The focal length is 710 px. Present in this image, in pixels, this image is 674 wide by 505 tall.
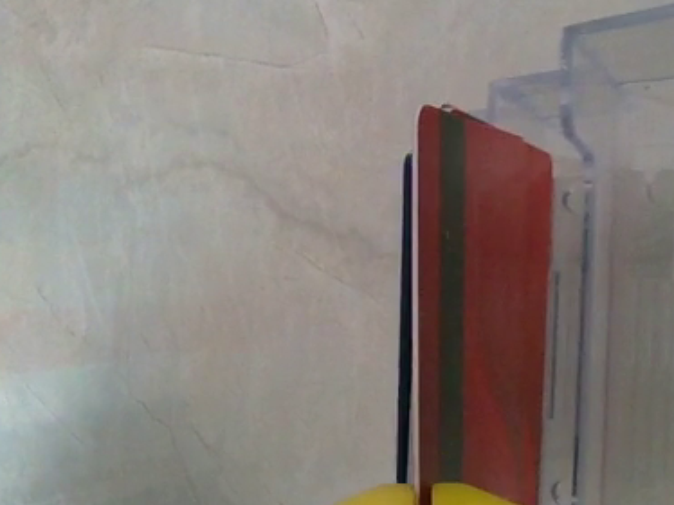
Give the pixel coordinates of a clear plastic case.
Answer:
(655, 273)

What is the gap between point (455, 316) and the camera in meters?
0.103

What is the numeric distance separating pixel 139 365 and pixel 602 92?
0.795 ft

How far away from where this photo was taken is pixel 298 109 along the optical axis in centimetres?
26.8

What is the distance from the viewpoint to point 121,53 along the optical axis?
35.3cm

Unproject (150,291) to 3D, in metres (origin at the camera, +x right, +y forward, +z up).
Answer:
(-0.084, 0.333, -0.018)

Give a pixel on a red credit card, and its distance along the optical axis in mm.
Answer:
(492, 309), 112 mm

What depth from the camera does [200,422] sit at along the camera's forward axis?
30.6cm

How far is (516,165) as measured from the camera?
0.390 feet

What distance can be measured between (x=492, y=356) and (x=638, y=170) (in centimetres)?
9.2

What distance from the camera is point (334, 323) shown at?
25.4cm

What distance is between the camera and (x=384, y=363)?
0.779 feet

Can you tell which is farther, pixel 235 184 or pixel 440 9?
pixel 235 184

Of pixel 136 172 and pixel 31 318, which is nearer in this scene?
pixel 136 172

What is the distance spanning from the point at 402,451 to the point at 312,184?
0.328 ft

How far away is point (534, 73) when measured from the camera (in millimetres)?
201

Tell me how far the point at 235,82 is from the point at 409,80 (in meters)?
0.090

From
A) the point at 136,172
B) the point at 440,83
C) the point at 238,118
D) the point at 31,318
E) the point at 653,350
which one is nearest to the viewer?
the point at 653,350

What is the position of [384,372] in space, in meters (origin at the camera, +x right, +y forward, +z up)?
(0.016, 0.237, -0.040)
